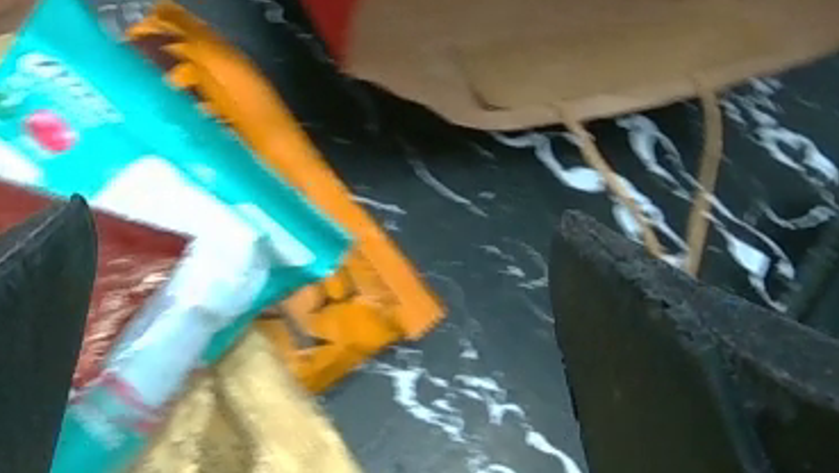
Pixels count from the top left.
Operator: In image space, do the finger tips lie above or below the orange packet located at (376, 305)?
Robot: above
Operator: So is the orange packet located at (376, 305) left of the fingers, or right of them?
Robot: right
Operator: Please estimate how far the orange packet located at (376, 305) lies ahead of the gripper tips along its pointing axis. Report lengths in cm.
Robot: 8.0
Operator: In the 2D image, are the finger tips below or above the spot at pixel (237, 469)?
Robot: above
